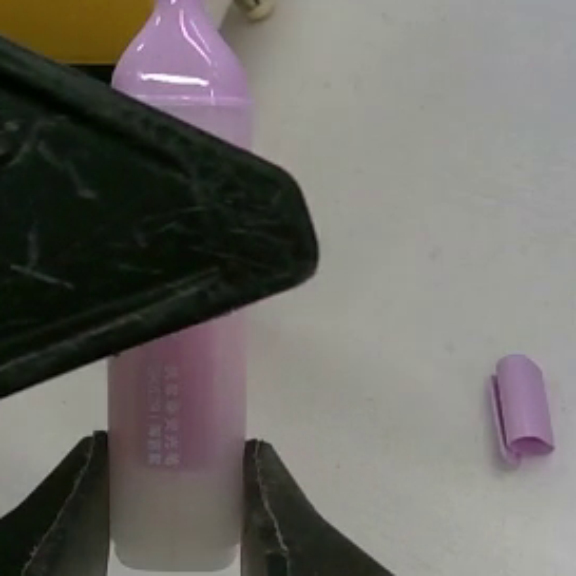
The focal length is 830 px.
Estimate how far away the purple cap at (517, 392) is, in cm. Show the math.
Actual size ~ 4.2 cm
Edges: (511, 355), (527, 455)
Apparent size = sqrt((527 - 511)**2 + (455 - 355)**2) = 101 px
Depth = focal length * actual size / apparent size = 830 * 4.2 / 101 = 34.5 cm
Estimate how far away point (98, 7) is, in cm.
36.3
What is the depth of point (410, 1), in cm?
49.2
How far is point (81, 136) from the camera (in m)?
0.086
